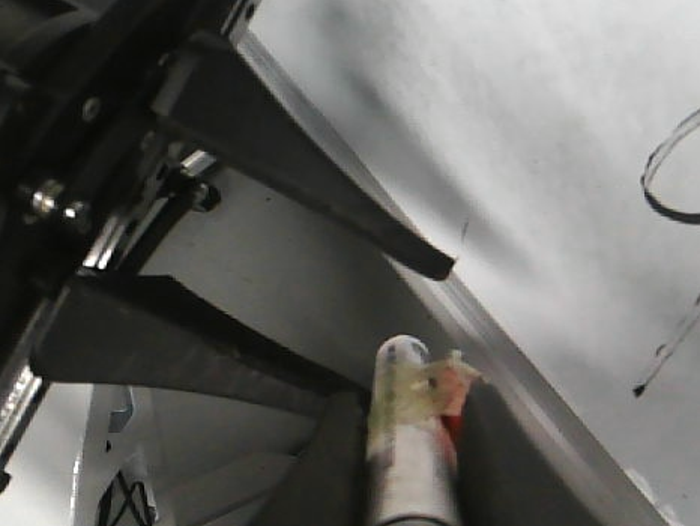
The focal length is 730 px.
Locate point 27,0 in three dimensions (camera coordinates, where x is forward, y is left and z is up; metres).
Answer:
(0.157, 0.066, 0.054)

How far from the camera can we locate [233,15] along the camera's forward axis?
0.601ft

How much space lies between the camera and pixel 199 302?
17.1 centimetres

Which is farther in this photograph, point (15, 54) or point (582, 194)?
point (582, 194)

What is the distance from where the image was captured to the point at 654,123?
18.8 cm

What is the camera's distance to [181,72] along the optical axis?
6.18 inches

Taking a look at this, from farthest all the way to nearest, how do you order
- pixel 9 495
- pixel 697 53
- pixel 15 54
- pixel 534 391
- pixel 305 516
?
pixel 9 495 → pixel 534 391 → pixel 697 53 → pixel 15 54 → pixel 305 516

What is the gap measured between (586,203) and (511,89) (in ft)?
0.14

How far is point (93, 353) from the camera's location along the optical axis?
162 mm

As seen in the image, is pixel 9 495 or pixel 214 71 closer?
pixel 214 71

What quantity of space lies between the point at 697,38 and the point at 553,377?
4.51 inches

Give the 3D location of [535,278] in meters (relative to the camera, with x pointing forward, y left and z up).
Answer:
(0.235, -0.060, -0.005)

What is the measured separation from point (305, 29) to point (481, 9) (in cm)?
9.6

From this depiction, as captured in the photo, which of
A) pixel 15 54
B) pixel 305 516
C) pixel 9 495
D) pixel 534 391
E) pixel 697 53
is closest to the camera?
pixel 305 516

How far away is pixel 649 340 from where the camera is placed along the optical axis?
0.21 metres

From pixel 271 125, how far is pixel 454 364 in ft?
0.21

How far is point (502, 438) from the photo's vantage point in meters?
0.09

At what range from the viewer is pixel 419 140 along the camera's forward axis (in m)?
0.26

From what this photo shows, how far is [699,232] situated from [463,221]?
3.35 inches

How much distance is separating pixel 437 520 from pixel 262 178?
92mm

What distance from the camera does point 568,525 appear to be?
0.07 m

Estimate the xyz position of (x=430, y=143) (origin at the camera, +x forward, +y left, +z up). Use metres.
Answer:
(0.257, -0.028, 0.042)
